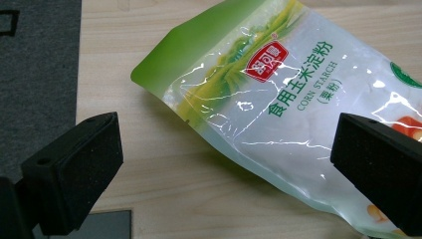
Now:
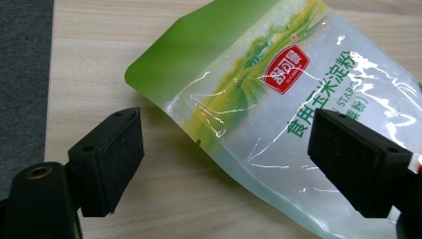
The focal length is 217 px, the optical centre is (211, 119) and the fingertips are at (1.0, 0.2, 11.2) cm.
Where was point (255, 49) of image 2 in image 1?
[237, 47]
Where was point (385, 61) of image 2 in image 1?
[357, 46]
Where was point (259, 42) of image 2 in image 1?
[241, 41]
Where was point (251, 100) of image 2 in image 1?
[234, 88]
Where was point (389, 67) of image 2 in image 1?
[361, 50]
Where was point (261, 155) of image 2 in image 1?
[244, 133]
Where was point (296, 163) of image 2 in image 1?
[277, 139]
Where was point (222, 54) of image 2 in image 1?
[207, 53]
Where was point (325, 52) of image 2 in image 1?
[303, 44]
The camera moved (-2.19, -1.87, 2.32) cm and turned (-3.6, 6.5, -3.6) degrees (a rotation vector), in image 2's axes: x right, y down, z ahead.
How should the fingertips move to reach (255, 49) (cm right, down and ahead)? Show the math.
Same point in image 1: (237, 47)
Lens distortion: small
With the camera's turn undone = (237, 47) rotated by (3.6, -6.5, 3.6) degrees = (218, 33)
Disparity in x = 218 - 255 = -37 px
Pixels from centre = 218 - 211 = 7 px
Depth = (focal length * move right - pixels from centre * move ahead) / disparity = (217 * (-2.19) - 7 * 2.32) / (-37) = (-475.23 - 16.24) / (-37) = -491.47 / (-37) = 13.3 cm
Right of the camera = (x - centre x) * depth / focal length = (255 - 211) * 13.3 / 217 = 2.7 cm
Down from the camera = (y - centre y) * depth / focal length = (49 - 119) * 13.3 / 217 = -4.3 cm
Offset = (right, down, depth) - fingertips = (2.7, -4.3, 13.3) - (1.0, 0.2, 11.2) = (1.7, -4.5, 2.1) cm
If I closed now, would that point be between the fingertips? no
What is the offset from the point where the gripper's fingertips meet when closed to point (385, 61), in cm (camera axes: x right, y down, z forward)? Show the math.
Same point in image 1: (357, 46)
Lens distortion: small
With the camera's turn undone = (357, 46) rotated by (3.6, -6.5, 3.6) degrees = (331, 44)
Disparity in x = 331 - 385 = -54 px
Pixels from centre = 331 - 211 = 120 px
Depth = (focal length * move right - pixels from centre * move ahead) / disparity = (217 * (-2.19) - 120 * 2.32) / (-54) = (-475.23 - 278.4) / (-54) = -753.63 / (-54) = 14.0 cm
Right of the camera: about 11.4 cm
Down from the camera: about -3.8 cm
Offset = (right, down, depth) - fingertips = (11.4, -3.8, 14.0) - (1.0, 0.2, 11.2) = (10.4, -4.0, 2.8) cm
If I closed now, would that point be between the fingertips? no
